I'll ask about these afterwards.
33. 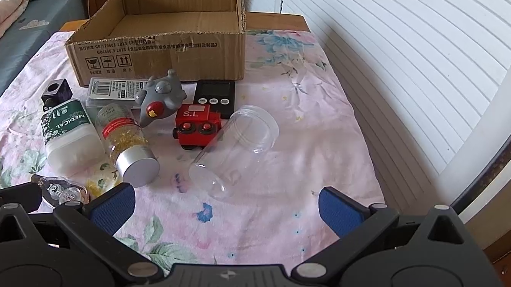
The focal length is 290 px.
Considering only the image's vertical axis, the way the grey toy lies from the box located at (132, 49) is down.
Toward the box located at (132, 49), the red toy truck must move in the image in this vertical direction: up.
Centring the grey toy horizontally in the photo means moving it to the right.
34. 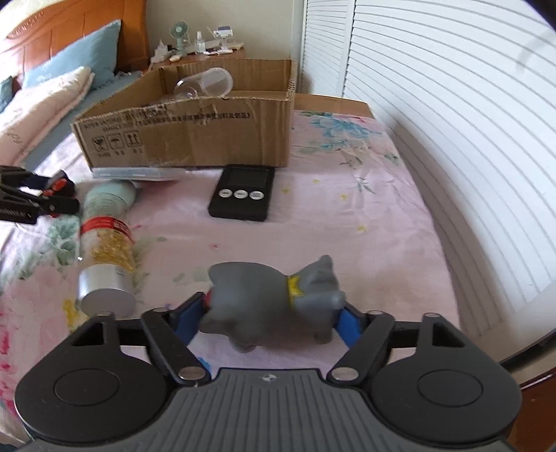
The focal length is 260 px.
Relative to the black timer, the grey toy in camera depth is closer.
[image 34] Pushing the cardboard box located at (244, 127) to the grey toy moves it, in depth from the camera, closer
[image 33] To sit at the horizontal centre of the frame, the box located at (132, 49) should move right.
